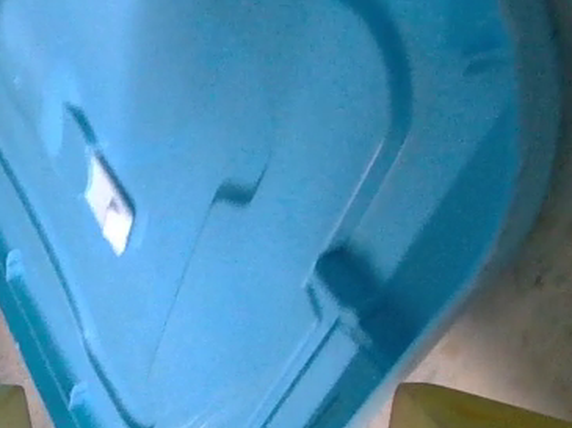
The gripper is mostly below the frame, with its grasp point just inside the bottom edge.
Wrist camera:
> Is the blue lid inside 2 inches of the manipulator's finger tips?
Nope
